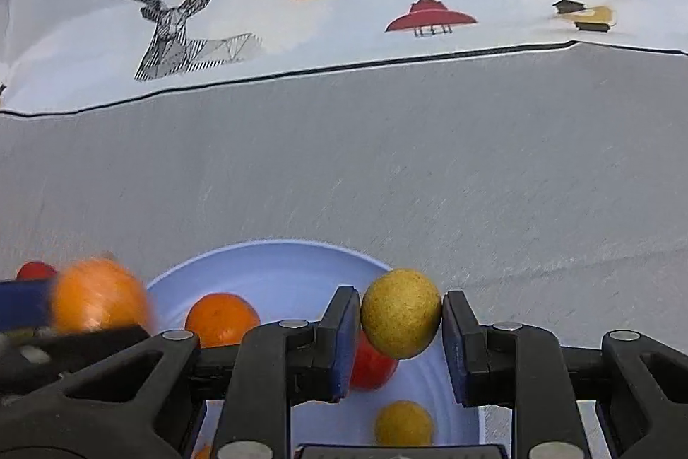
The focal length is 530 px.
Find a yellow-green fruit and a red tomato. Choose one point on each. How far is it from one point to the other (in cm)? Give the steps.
Yellow-green fruit: pixel (400, 308), depth ≈ 13.3 cm
Red tomato: pixel (373, 369), depth ≈ 23.5 cm
Offset across the image ≈ 5.7 cm
Depth offset = 23.5 - 13.3 = 10.2 cm
Distance = √(offset across the image² + depth offset²) = √(5.7² + 10.2²) = 11.7 cm
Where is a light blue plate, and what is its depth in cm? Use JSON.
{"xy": [291, 279], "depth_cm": 28.3}
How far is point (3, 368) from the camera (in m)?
0.105
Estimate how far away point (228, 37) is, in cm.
47.8
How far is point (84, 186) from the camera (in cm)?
35.2
